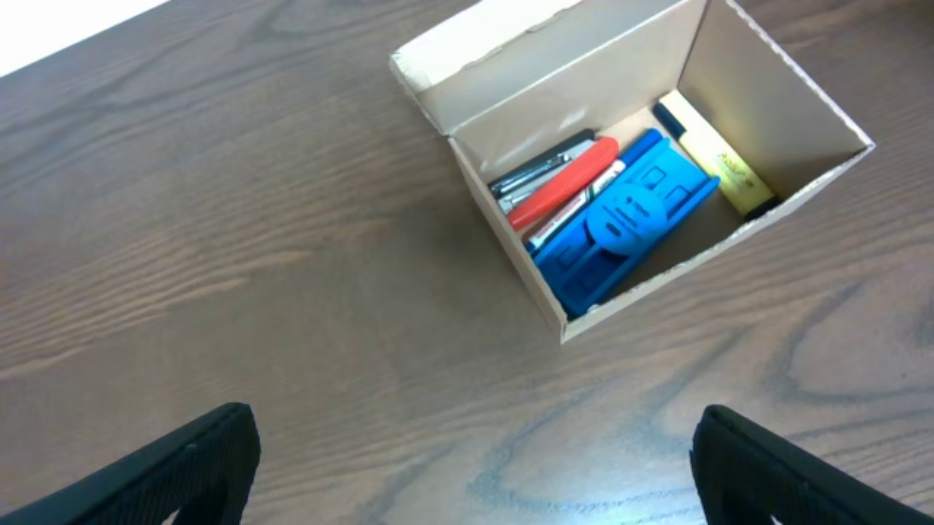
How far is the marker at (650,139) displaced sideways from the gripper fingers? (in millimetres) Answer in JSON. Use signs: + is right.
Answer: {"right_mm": 136}
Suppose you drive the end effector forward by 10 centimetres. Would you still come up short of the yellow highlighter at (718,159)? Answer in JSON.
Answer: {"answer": true}
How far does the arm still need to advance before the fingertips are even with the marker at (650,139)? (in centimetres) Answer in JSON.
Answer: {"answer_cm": 29.4}
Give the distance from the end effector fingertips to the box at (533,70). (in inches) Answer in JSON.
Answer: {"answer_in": 9.6}
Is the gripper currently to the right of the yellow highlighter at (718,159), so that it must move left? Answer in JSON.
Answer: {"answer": false}
